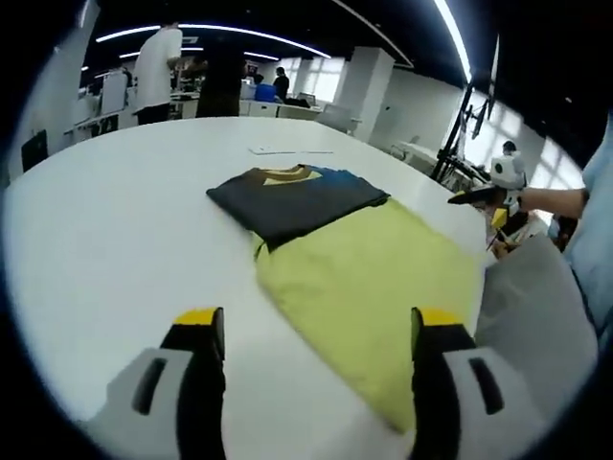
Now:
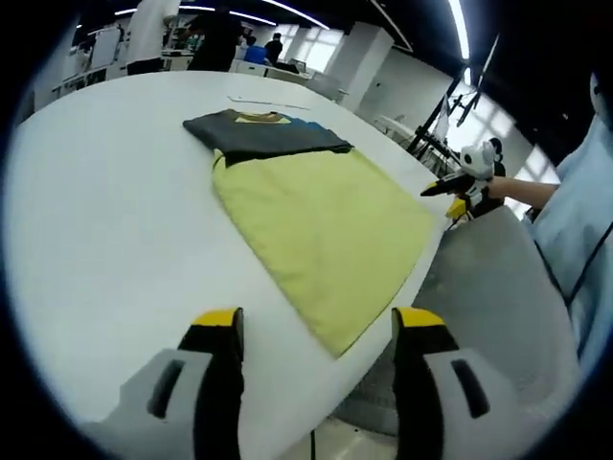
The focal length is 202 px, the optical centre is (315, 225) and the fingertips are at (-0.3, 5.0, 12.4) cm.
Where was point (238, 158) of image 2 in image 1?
[279, 241]
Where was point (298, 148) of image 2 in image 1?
[337, 212]
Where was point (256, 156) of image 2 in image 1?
[297, 234]
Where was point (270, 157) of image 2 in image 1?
[312, 231]
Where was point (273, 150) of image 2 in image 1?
[313, 223]
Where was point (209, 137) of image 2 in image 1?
[241, 213]
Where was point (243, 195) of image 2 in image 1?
[294, 292]
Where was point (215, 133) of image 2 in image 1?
[248, 207]
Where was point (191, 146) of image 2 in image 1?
[220, 221]
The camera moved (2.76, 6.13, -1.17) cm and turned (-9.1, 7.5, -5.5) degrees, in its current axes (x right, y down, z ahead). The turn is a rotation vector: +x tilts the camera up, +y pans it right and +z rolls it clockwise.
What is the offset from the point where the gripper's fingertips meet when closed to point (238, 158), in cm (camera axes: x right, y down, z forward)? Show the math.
Match in image 1: (279, 241)
Lens distortion: too large to triangulate
Estimated depth ≈ 23.7 cm
Right of the camera ≈ -9.9 cm
Down from the camera ≈ -8.6 cm
Offset = (right, down, depth) - fingertips = (-9.9, -8.6, 23.7) - (-0.3, 5.0, 12.4) = (-9.6, -13.6, 11.3) cm
Would the fingertips close on that exact spot? no
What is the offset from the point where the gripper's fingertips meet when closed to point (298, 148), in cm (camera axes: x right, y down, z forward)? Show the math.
Match in image 1: (337, 212)
Lens distortion: too large to triangulate
Estimated depth ≈ 32.2 cm
Right of the camera ≈ -2.8 cm
Down from the camera ≈ -13.0 cm
Offset = (right, down, depth) - fingertips = (-2.8, -13.0, 32.2) - (-0.3, 5.0, 12.4) = (-2.5, -18.0, 19.8) cm
Would the fingertips close on that exact spot? no
